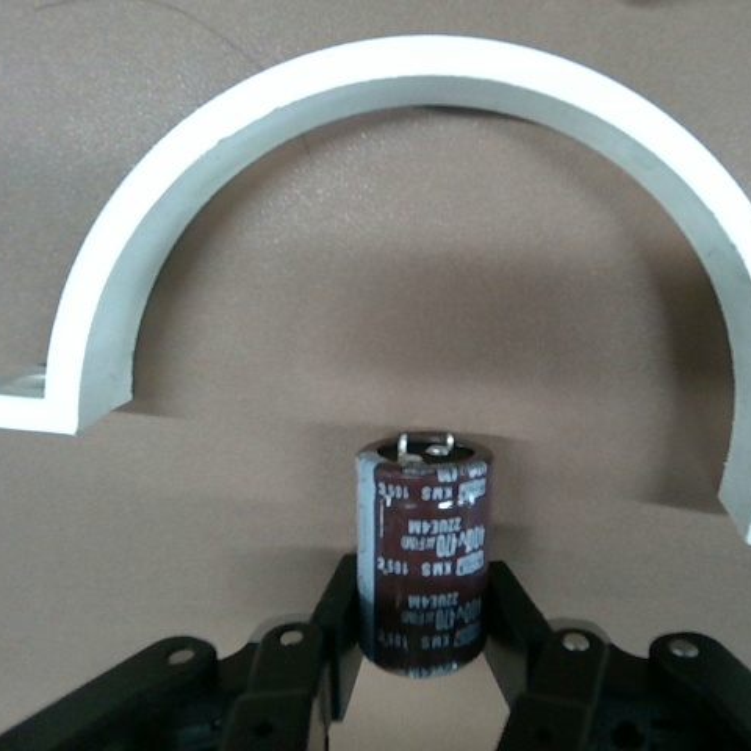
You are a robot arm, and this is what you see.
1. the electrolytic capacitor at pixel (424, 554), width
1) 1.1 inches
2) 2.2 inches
1
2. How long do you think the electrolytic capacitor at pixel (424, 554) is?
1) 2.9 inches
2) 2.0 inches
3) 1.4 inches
2
